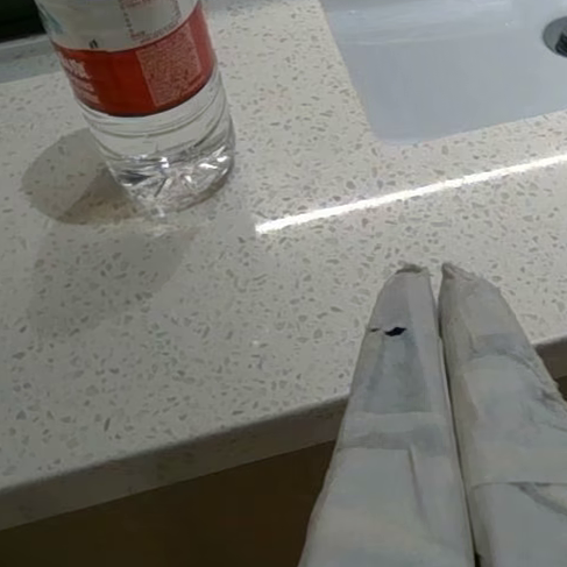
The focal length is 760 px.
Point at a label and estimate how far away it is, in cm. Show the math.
Pixel: (130, 36)
Edge pixels: (61, 59), (203, 20)
Apparent size = √((203 - 61)² + (59 - 20)²) = 147 px
Real size ≈ 5.9 cm
Distance = focal length · real size / apparent size = 760 · 5.9 / 147 = 30.5 cm
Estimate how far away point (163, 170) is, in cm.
34.9
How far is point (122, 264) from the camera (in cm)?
35.8
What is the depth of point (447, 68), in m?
0.651
